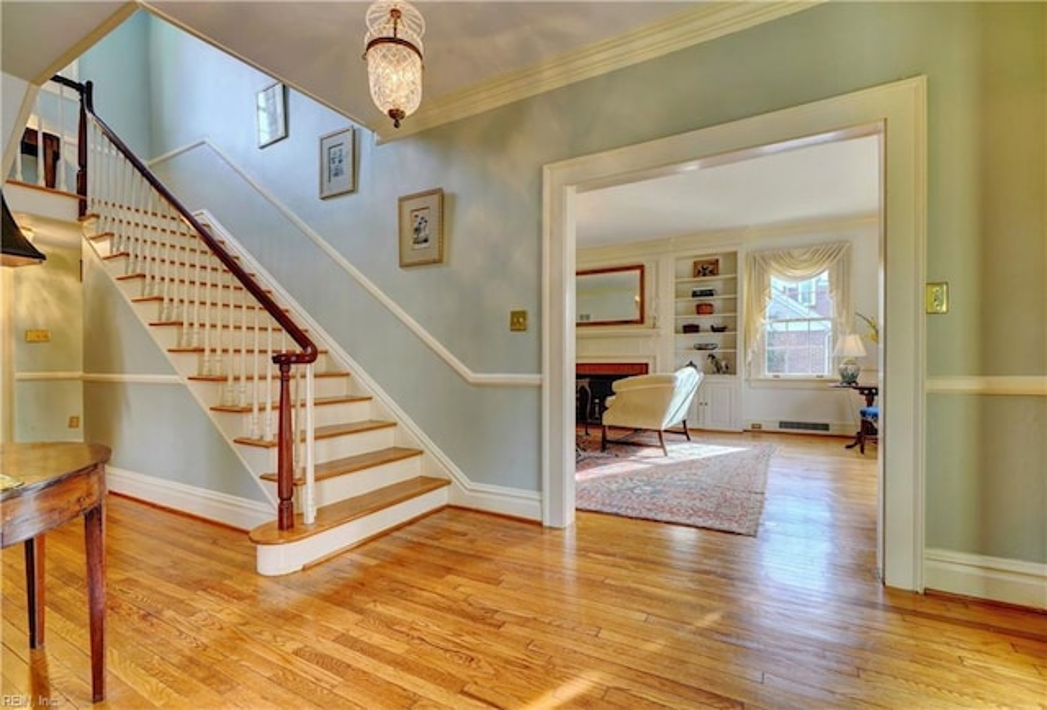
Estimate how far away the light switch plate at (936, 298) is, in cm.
180.7
